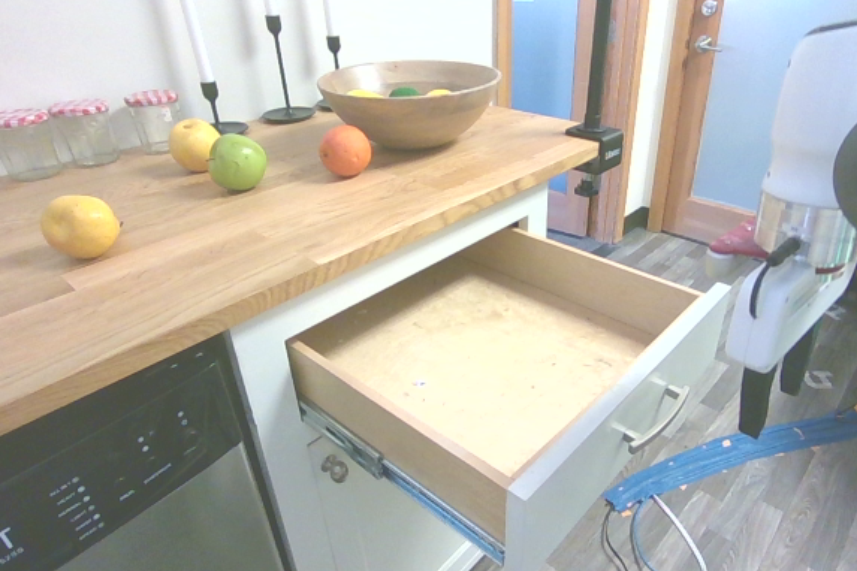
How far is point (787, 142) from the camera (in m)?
0.45
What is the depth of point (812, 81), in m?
0.42
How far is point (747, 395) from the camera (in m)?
0.52
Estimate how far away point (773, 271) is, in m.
0.44
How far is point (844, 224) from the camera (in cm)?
44.1
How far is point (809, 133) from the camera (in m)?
0.43
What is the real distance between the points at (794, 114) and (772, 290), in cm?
13.3
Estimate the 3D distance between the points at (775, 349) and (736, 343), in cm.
2.8
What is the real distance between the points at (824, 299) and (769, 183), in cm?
12.7
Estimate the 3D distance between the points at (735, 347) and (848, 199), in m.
0.15
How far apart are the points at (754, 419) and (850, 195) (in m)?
0.25
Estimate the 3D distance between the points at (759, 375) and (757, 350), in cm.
6.3
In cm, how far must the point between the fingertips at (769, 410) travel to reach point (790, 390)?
4.1
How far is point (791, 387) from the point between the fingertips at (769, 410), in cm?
4.1
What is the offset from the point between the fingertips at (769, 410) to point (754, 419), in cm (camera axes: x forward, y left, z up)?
-4.2, 3.4, 0.2
